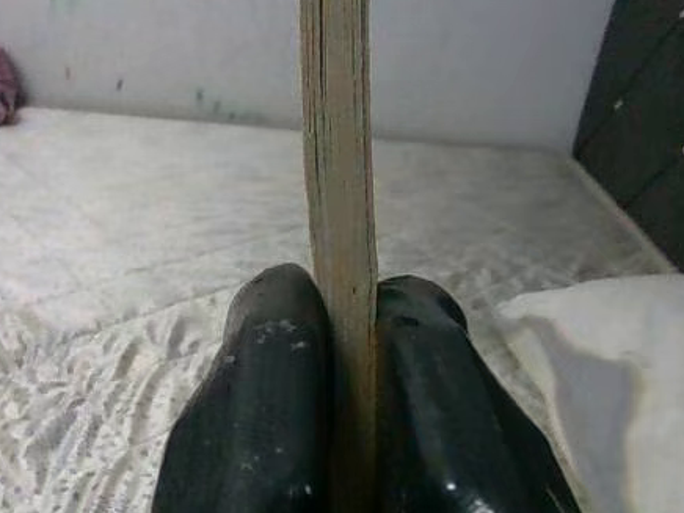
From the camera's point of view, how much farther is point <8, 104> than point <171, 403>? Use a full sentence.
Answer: The front-to-back separation from point <171, 403> back to point <8, 104> is 0.674 m.
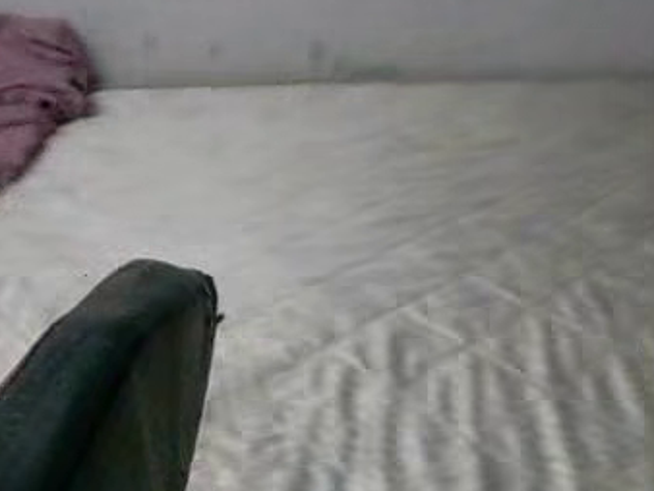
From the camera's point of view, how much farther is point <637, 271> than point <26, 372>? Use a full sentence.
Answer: The front-to-back separation from point <26, 372> back to point <637, 271> is 0.750 m.
